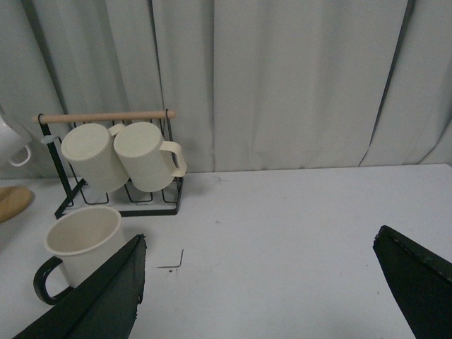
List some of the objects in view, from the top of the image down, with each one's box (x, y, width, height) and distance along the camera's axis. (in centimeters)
1. black metal dish rack: [35, 109, 149, 110], 54.5 cm
2. white mug: [0, 116, 31, 51], 49.9 cm
3. white mug: [114, 122, 73, 70], 43.9 cm
4. white mug: [61, 124, 68, 68], 42.6 cm
5. round wooden board: [0, 186, 32, 36], 56.4 cm
6. white mug: [34, 206, 92, 98], 41.3 cm

